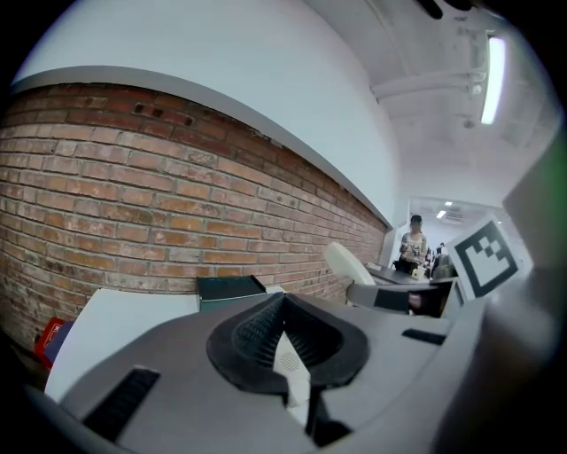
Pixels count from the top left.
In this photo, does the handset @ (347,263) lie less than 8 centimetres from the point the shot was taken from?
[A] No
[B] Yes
A
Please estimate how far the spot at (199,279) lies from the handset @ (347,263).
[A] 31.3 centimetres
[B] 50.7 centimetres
B
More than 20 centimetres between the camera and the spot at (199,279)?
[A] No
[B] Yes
B
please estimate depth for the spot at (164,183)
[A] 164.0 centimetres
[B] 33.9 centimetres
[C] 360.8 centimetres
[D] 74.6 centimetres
B
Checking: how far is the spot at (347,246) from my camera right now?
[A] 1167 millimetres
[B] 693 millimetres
A
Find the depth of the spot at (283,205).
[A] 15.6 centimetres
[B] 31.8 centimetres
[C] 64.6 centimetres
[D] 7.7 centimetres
C
